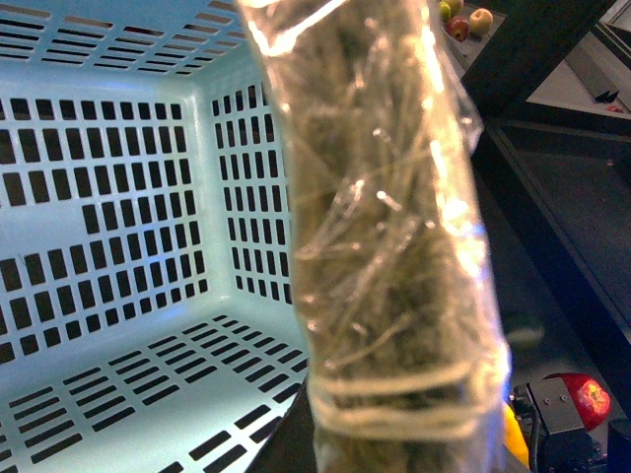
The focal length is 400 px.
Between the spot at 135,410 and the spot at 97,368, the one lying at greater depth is the spot at 97,368.
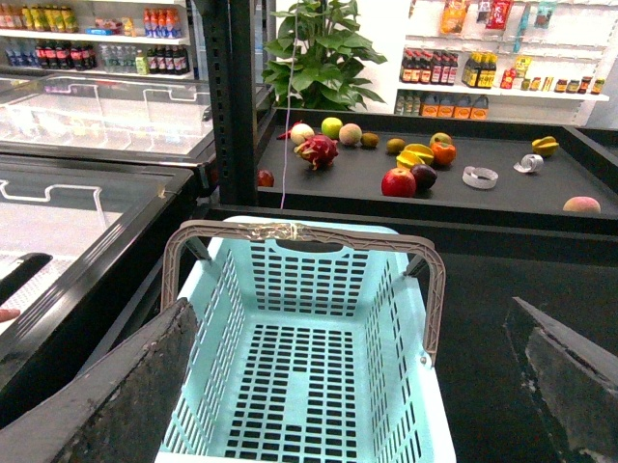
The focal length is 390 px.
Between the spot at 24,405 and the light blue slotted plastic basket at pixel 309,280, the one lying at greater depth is the light blue slotted plastic basket at pixel 309,280.
